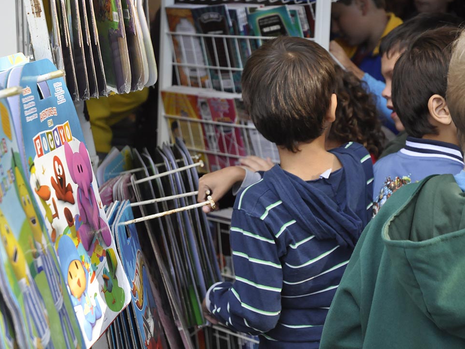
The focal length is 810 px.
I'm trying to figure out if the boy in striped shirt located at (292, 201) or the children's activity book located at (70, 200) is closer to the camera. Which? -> Closer: the children's activity book
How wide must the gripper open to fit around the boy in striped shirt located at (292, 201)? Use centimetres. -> About 27.9 cm.
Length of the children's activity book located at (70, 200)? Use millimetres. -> 371 mm.
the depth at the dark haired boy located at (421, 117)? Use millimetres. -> Around 1418 mm.
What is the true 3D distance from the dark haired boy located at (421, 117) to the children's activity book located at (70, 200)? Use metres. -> The distance is about 0.656 m.
